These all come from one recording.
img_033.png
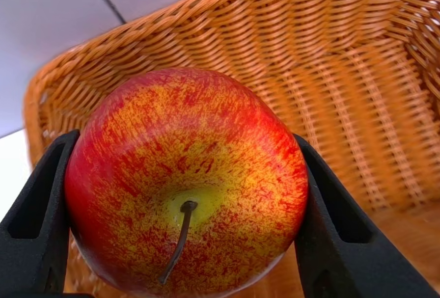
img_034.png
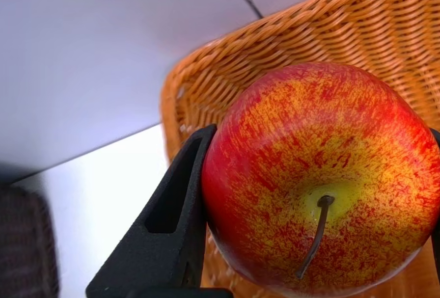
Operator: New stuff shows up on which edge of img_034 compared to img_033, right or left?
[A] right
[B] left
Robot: [B]
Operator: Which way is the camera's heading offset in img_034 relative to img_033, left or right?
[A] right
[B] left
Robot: [B]
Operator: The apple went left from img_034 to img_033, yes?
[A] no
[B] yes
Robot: [B]
